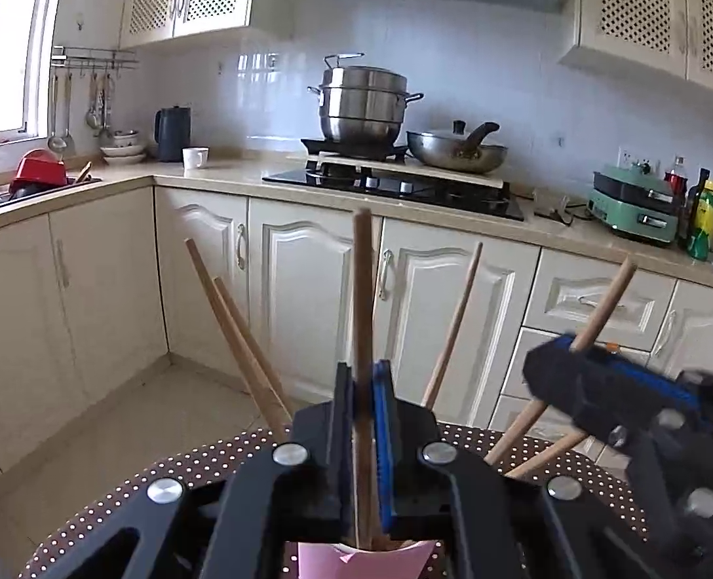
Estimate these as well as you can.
Which is more close to camera, the point at column 194, row 97 or the point at column 389, row 206? Reply in plain English.
That would be the point at column 389, row 206.

The point at column 60, row 444 is it farther from camera than the point at column 233, row 136? Write 1 for yes and 0 for no.
0

Guess how far the point at column 173, row 200 is from the lens. Reply in plain English.
4.2 feet, roughly.

Distance of the point at column 442, row 249 from the lens? Reply in plain English.
The camera is 3.1 feet from the point at column 442, row 249.

